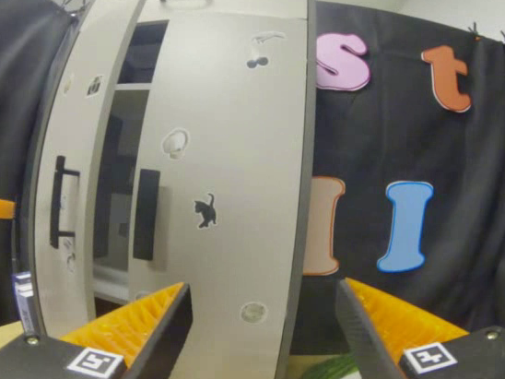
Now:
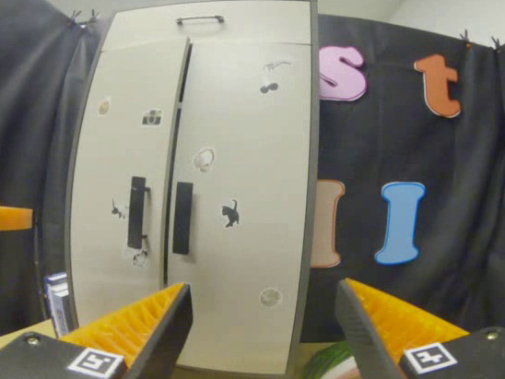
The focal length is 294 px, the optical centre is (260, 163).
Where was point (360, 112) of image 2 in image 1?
[363, 103]
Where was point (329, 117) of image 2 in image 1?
[328, 108]
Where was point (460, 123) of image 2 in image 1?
[470, 119]
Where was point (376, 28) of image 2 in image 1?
[380, 16]
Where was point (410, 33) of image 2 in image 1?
[416, 23]
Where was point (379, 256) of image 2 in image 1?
[382, 263]
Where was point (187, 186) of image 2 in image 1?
[153, 175]
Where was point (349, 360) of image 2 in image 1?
[344, 376]
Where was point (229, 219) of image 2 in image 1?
[204, 218]
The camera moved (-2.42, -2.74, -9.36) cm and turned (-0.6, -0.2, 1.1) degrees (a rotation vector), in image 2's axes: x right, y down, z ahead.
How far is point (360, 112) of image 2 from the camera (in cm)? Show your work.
Same point in image 1: (363, 103)
Lens distortion: too large to triangulate
Depth by eye ≈ 93.3 cm
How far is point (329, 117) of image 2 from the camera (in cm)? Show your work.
Same point in image 1: (328, 108)
Lens distortion: too large to triangulate
Depth by eye ≈ 93.7 cm
